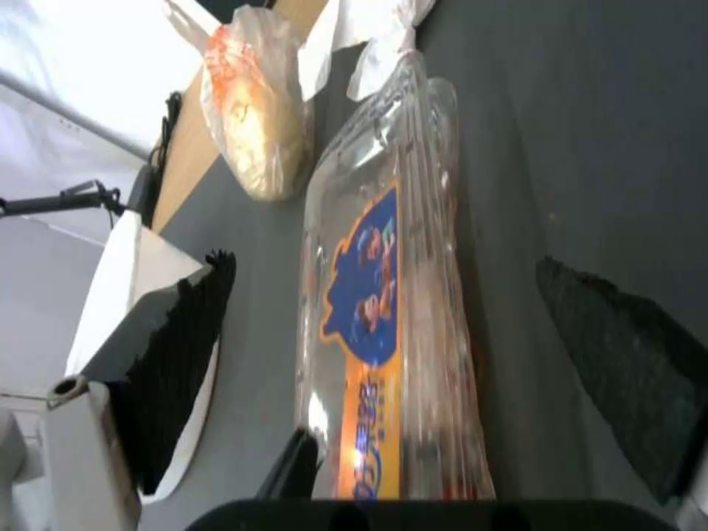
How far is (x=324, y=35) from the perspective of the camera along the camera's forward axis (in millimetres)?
229

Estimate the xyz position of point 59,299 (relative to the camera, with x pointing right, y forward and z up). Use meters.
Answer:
(-0.835, 0.997, -0.070)

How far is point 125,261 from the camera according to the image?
1.039 ft

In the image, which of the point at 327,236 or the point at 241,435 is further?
the point at 241,435

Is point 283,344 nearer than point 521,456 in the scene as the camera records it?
No

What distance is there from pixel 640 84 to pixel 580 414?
3.87 inches

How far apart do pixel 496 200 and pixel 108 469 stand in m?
0.162

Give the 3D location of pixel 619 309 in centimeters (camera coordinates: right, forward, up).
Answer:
(6.3, 8.5, -0.8)

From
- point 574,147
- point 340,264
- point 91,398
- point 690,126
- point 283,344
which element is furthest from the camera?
point 283,344

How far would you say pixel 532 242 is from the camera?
0.154 m

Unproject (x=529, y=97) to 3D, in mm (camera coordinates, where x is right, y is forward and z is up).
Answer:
(83, 170, 61)

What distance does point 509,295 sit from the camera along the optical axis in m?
0.155

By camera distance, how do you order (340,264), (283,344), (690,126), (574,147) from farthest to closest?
(283,344)
(340,264)
(574,147)
(690,126)

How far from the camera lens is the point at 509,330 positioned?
0.500ft

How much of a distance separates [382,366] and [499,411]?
2.00 inches

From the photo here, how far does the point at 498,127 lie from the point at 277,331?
0.611 ft

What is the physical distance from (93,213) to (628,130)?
4.095 ft

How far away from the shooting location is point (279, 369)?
0.263 metres

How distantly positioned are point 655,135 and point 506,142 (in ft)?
0.188

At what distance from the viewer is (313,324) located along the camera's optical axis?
185mm

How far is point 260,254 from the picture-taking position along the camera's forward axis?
328 mm

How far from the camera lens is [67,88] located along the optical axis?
0.781 m

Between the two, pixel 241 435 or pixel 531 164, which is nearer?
pixel 531 164
